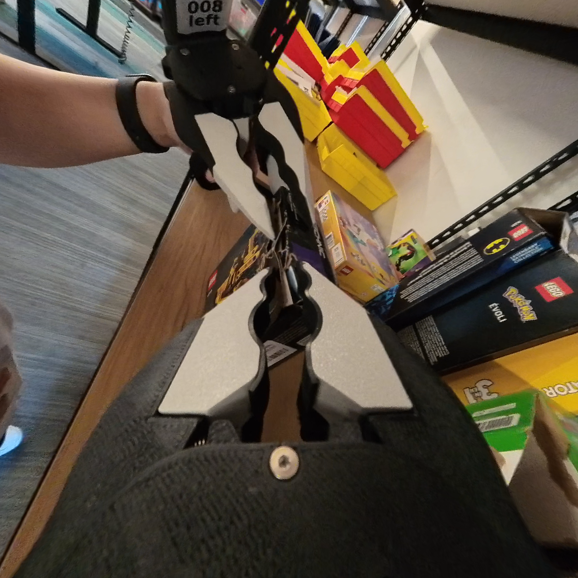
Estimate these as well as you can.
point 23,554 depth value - 4.9 in
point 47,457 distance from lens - 35.6 in
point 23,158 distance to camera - 10.3 in
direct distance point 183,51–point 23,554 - 12.6 in
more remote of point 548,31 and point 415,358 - Point 548,31
